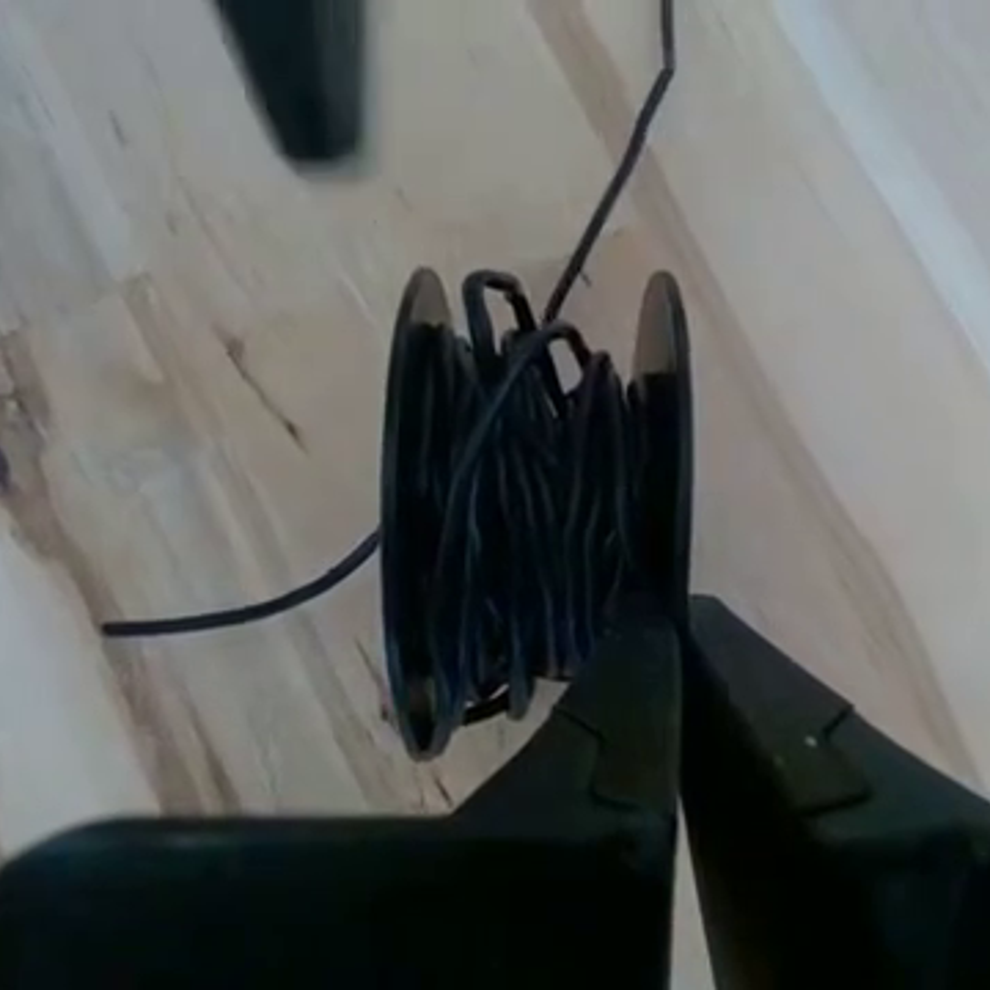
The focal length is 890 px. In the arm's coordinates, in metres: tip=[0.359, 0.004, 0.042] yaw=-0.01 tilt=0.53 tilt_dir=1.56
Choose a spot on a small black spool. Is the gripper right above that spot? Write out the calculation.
Small black spool: pixel (460, 688)
Going straight down, the gripper lands at: (653, 639)
Gap right in the picture ≈ -0.028 m
Gap up in the picture ≈ -0.006 m
Picture right, in the arm's axes = (cos(yaw), sin(yaw)) = (cos(-0.01), sin(-0.01)) = (1.000, -0.010)
Picture up, in the arm's axes = (-sin(yaw), cos(yaw)) = (0.010, 1.000)
Move = gap right * picture right + gap up * picture up = -0.028 * (1.000, -0.010) + (-0.006) * (0.010, 1.000) = (-0.028, -0.006) m
New position = tip + move = (0.359, 0.004) + (-0.028, -0.006) = (0.331, -0.002) m
Distance to move = sqrt((-0.028)^2 + (-0.006)^2) = 0.029 m
Lined up (within 0.02 m)? 0.029 >= 0.02, so no
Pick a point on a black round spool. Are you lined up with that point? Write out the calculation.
Black round spool: pixel (427, 408)
Going straight down, the gripper lands at: (653, 639)
Gap right in the picture ≈ -0.032 m
Gap up in the picture ≈ 0.030 m
Picture right, in the arm's axes = (cos(yaw), sin(yaw)) = (cos(-0.01), sin(-0.01)) = (1.000, -0.010)
Picture up, in the arm's axes = (-sin(yaw), cos(yaw)) = (0.010, 1.000)
Move = gap right * picture right + gap up * picture up = -0.032 * (1.000, -0.010) + 0.030 * (0.010, 1.000) = (-0.032, 0.030) m
New position = tip + move = (0.359, 0.004) + (-0.032, 0.030) = (0.327, 0.034) m
Distance to move = sqrt((-0.032)^2 + 0.030^2) = 0.044 m
Lined up (within 0.02 m)? 0.044 >= 0.02, so no
